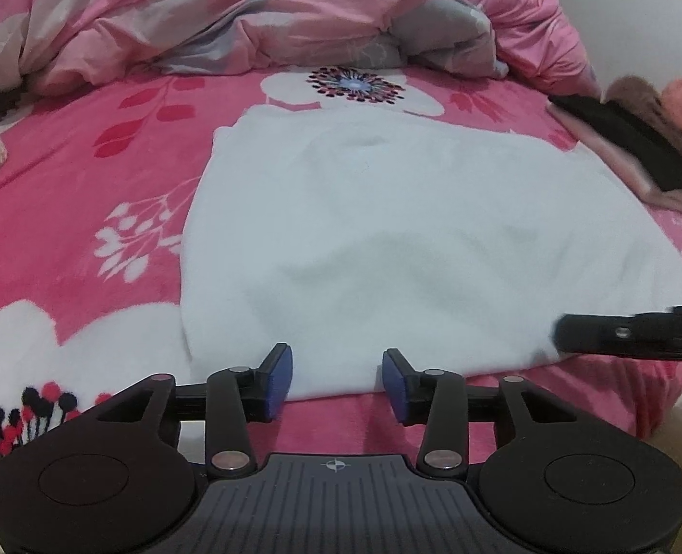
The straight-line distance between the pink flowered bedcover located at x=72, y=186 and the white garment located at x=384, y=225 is ten inches.
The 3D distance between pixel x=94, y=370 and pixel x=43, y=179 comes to eight inches.
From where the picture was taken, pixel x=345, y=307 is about seven inches away.
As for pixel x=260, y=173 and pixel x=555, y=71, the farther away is pixel x=555, y=71.
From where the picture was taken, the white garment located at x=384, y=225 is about eight inches away.
